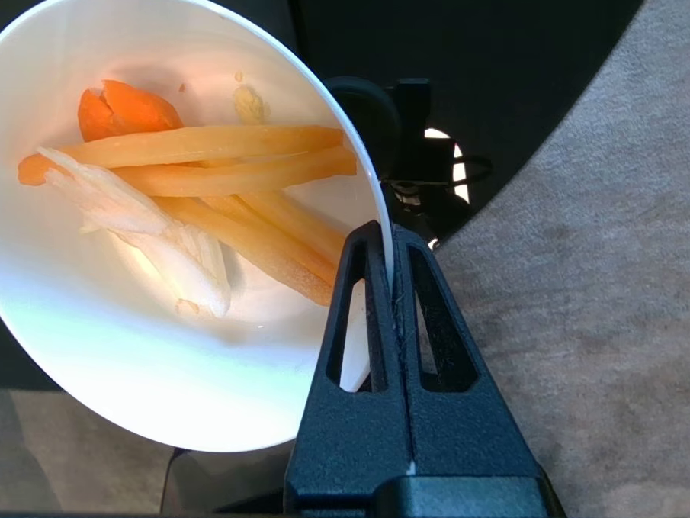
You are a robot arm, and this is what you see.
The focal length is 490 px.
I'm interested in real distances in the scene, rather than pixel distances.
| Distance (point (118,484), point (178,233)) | 41 in |
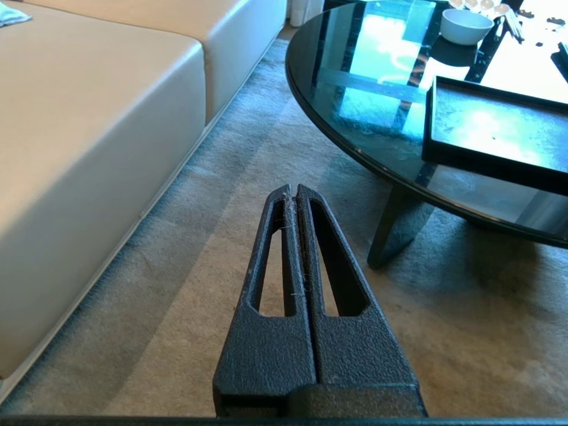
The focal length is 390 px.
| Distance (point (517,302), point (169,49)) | 41 in |
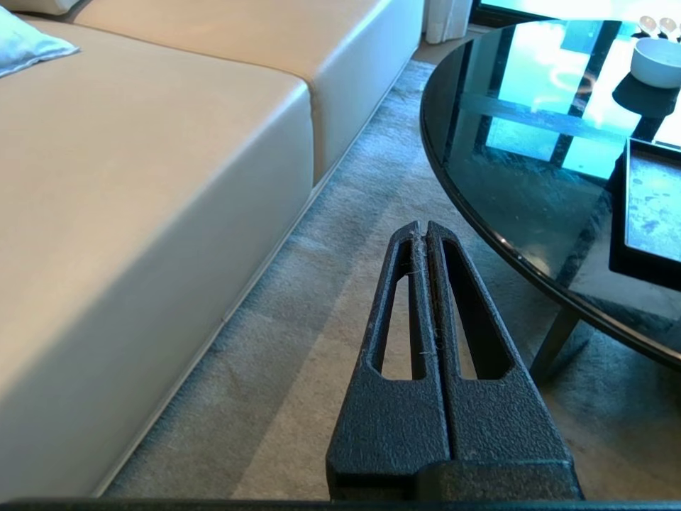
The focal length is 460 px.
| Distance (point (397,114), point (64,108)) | 42 in |
